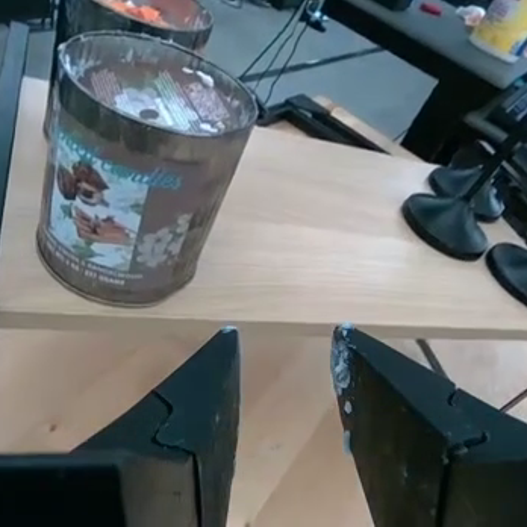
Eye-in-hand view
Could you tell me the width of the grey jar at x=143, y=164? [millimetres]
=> About 69 millimetres.
